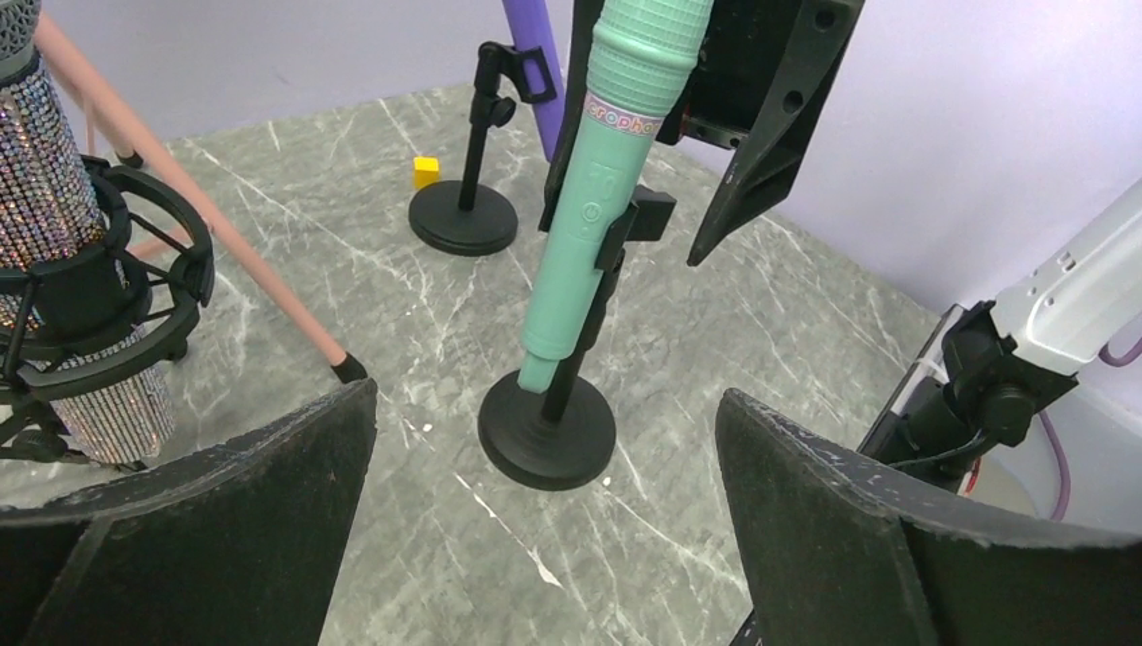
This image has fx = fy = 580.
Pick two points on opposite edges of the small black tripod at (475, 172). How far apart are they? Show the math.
Actual size ~ 19.9 cm
Edges: (452, 254), (512, 48)
Size in the image = sqrt((512 - 452)**2 + (254 - 48)**2) = 215 px
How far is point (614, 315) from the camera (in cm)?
58.0
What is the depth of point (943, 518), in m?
0.067
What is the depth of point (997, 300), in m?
0.456
